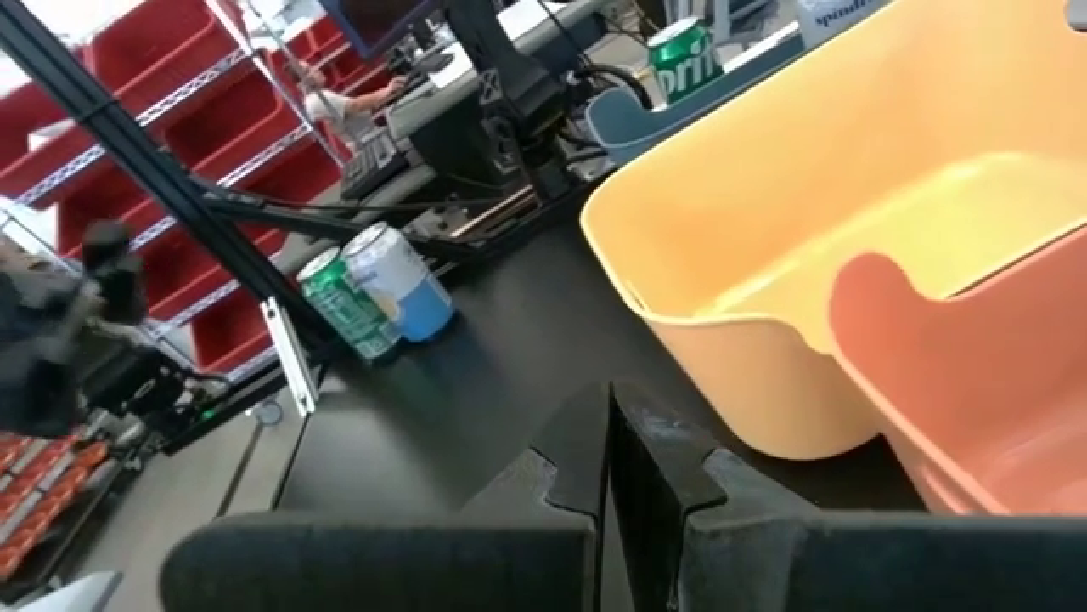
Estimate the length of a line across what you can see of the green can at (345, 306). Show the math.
Real size ~ 12.3 cm
Edges: (313, 261), (382, 356)
Size in pixels = sqrt((382 - 313)**2 + (356 - 261)**2) = 117 px
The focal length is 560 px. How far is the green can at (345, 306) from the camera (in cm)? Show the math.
Depth = focal length * real size / size in pixels = 560 * 12.3 / 117 = 58.9 cm
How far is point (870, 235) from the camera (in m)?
0.36
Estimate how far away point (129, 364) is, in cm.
67.1
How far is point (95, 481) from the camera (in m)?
2.89
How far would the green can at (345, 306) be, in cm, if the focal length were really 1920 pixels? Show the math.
Depth = focal length * real size / size in pixels = 1920 * 12.3 / 117 = 201.8 cm
